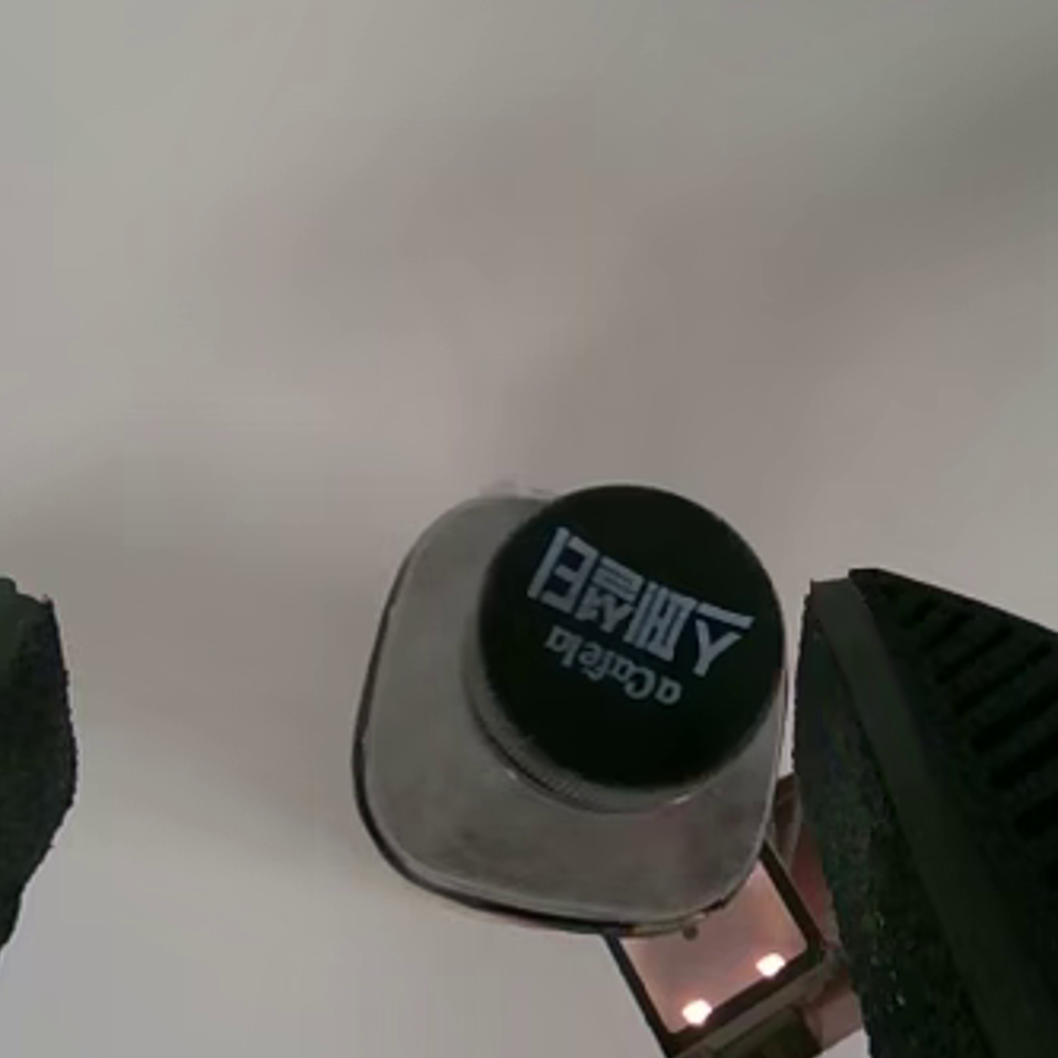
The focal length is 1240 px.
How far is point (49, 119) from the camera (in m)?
0.352
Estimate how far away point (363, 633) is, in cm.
31.5
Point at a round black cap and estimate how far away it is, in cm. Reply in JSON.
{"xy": [627, 621], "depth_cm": 14.8}
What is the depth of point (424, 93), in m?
0.367
